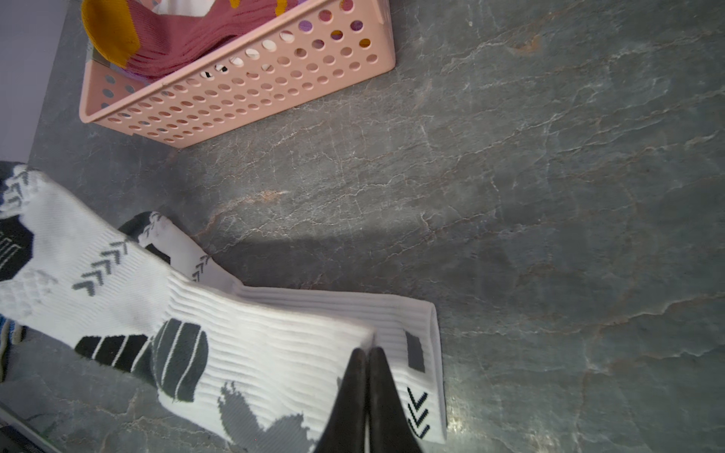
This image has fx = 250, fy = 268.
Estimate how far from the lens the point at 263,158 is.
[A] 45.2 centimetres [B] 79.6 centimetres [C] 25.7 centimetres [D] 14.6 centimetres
[C]
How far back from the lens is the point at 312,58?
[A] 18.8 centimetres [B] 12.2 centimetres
[A]
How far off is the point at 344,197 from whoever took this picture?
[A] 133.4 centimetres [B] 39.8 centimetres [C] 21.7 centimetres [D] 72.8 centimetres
[C]
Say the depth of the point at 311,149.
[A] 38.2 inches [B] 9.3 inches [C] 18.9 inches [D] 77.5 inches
[B]
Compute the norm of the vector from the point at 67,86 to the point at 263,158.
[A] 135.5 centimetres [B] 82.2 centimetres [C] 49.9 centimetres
[C]
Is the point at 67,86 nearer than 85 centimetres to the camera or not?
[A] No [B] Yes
[B]
